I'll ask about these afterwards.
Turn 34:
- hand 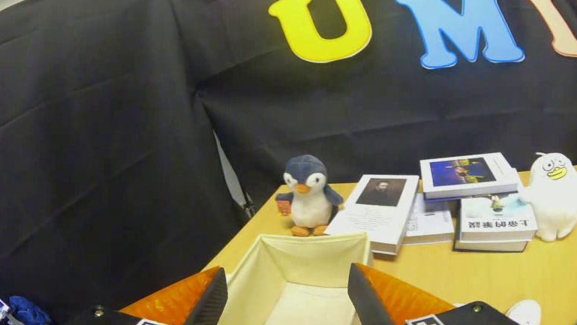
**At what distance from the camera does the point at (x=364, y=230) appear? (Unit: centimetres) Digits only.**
48.5

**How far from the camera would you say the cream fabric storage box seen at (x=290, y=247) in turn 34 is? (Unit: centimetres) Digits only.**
38.9

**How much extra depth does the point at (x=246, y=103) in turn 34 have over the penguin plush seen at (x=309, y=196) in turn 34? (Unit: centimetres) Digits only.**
38.9

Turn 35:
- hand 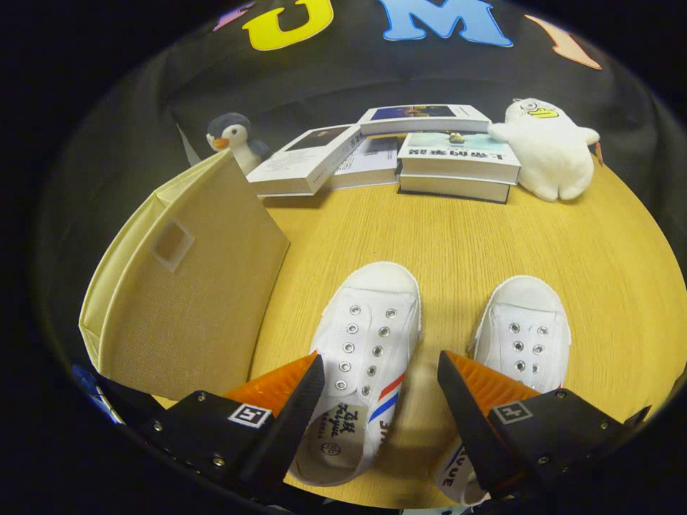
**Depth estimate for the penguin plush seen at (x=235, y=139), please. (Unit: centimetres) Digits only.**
39.8

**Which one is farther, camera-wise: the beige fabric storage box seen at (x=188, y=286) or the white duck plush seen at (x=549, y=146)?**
white duck plush

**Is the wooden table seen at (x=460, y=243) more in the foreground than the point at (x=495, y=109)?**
Yes

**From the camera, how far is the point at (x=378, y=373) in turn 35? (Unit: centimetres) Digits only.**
14.4

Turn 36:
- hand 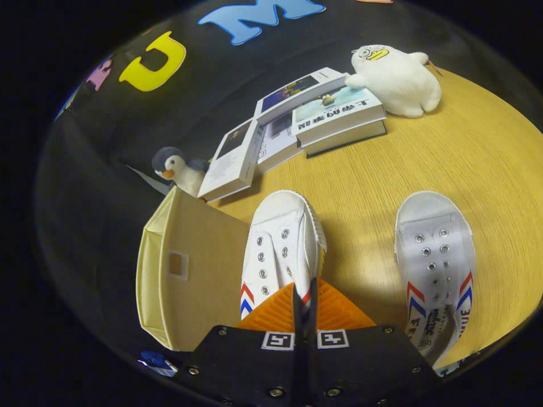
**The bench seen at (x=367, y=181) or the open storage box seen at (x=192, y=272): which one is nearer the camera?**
open storage box

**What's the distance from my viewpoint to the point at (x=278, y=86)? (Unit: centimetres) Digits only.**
57.4

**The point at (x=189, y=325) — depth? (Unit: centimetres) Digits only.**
15.6

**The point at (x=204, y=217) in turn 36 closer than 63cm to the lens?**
Yes

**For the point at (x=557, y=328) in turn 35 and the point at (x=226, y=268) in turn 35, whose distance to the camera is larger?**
point at (x=226, y=268) in turn 35

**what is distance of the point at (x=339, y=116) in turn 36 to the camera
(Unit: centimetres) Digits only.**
26.3

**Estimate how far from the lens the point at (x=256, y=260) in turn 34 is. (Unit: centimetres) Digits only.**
37.9

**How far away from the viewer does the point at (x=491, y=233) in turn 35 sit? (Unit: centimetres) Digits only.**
25.0

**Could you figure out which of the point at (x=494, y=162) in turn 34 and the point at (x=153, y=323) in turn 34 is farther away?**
point at (x=494, y=162) in turn 34

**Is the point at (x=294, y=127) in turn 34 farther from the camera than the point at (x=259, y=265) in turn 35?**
Yes

